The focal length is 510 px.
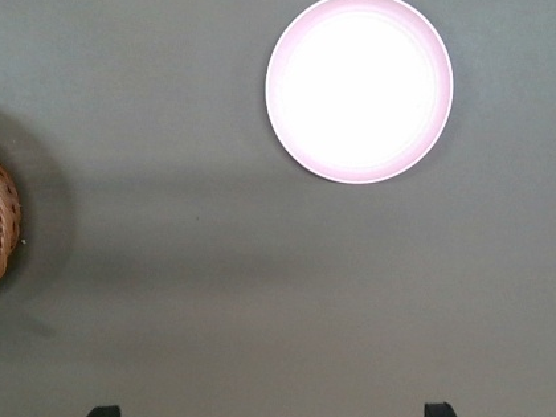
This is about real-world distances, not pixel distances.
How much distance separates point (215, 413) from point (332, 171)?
13.75 inches

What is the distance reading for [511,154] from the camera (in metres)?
0.555

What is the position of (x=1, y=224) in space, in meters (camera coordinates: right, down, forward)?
(-0.295, 0.017, 0.562)

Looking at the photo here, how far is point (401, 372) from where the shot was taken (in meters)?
0.617

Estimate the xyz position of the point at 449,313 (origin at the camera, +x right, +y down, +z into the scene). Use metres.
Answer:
(0.205, 0.125, 0.596)

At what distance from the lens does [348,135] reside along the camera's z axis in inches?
22.08

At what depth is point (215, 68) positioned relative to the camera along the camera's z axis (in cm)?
57.4

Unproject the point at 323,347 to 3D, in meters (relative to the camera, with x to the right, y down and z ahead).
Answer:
(0.056, 0.171, 0.623)

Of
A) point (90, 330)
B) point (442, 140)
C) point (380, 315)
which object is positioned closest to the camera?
point (442, 140)

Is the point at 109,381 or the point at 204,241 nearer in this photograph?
the point at 204,241

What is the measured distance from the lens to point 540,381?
1.969 ft

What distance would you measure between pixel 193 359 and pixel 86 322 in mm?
142

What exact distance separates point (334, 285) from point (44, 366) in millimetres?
391

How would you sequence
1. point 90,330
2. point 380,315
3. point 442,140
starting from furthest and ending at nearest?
point 90,330 > point 380,315 > point 442,140

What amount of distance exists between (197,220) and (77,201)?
0.146 m

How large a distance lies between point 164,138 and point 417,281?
0.337 metres

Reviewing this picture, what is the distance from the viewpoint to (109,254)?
2.068 feet

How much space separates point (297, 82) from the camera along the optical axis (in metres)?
0.556

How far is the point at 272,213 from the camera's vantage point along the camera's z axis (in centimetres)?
59.8

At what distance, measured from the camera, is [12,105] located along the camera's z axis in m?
0.608

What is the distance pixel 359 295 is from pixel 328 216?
10.3cm

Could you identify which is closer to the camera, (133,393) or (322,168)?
(322,168)

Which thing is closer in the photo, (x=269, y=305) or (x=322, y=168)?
(x=322, y=168)
